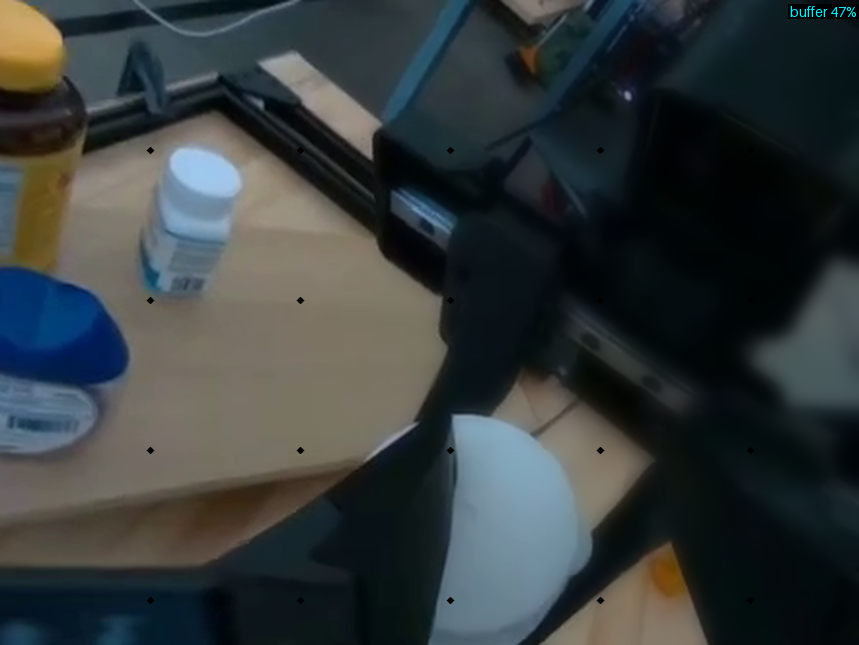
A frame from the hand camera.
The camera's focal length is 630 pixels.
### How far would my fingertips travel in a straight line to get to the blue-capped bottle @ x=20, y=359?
Measured at the fingertips, my distance to the blue-capped bottle @ x=20, y=359 is 232 mm.

